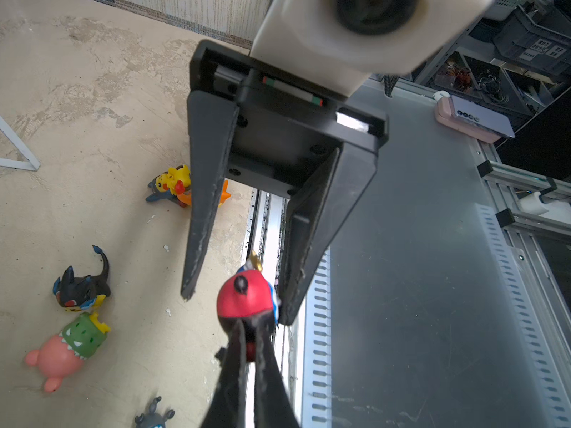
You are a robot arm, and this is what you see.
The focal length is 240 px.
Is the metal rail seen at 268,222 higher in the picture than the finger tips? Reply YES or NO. YES.
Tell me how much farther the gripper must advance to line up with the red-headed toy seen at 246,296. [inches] Roughly 0.3 inches.
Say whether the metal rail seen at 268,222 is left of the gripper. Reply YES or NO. NO.
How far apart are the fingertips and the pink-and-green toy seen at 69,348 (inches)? Roughly 9.9 inches.
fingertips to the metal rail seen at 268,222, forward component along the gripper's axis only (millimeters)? Roughly 284 millimeters.
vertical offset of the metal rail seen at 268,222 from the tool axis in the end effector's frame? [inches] 4.5 inches down.
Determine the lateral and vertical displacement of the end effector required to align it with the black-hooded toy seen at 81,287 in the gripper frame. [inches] 7.0 inches left / 3.8 inches down.
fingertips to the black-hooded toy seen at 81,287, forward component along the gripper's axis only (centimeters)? Roughly 13.0 centimeters.
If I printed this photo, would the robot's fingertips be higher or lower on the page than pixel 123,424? Higher.
